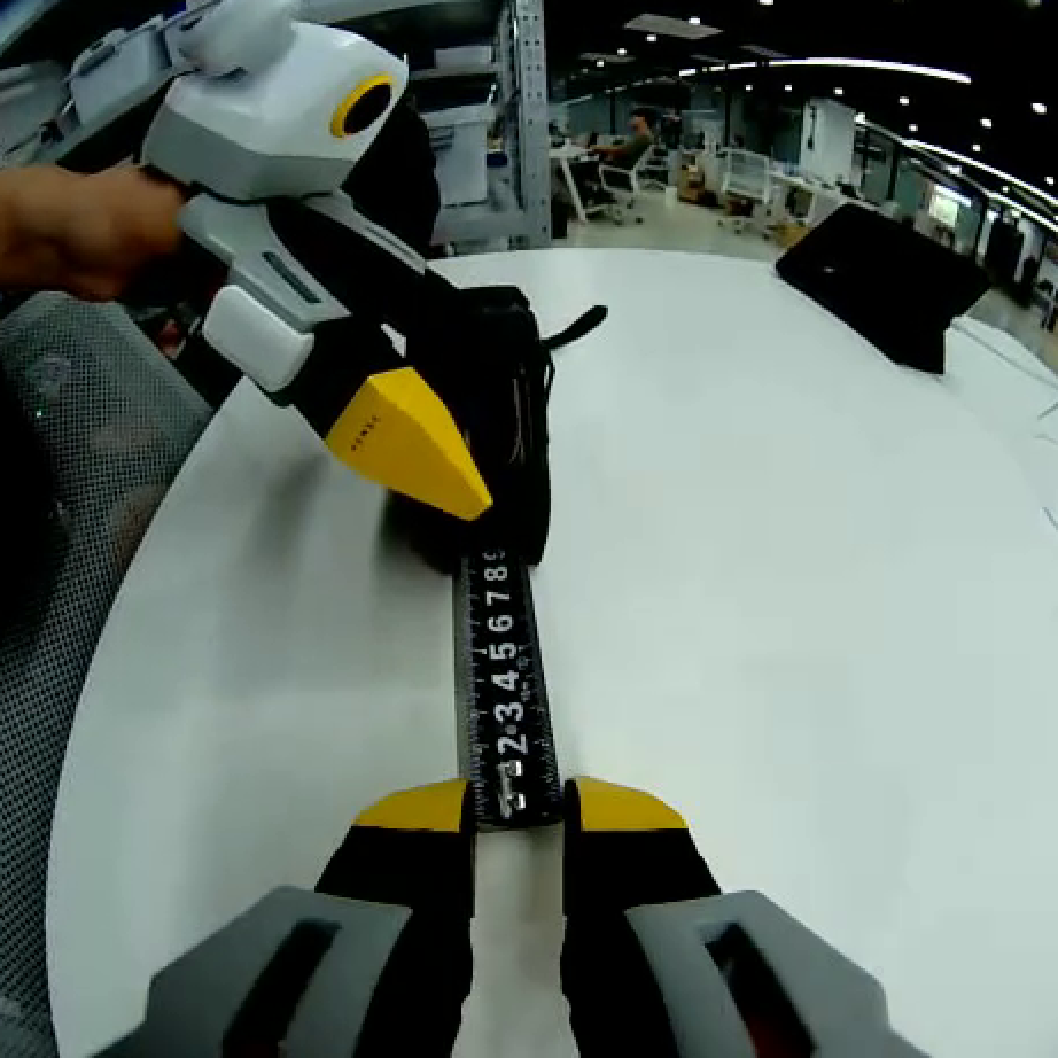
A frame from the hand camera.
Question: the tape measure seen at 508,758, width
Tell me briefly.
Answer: Just about 22 mm.

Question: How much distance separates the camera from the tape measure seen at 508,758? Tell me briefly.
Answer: Somewhere near 114 mm.

